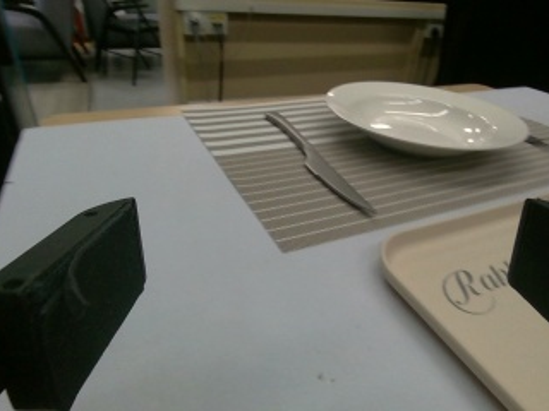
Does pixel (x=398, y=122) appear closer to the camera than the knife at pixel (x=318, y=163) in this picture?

No.

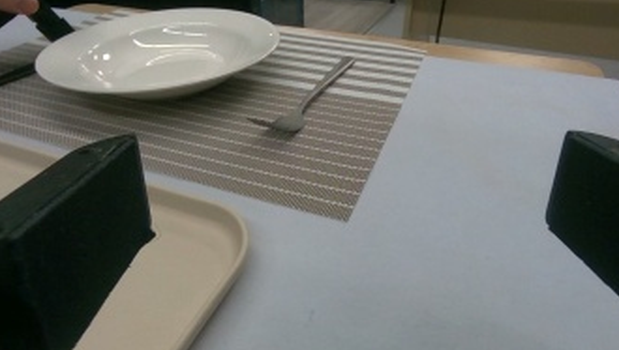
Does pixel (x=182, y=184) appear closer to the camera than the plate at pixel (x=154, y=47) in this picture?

Yes.

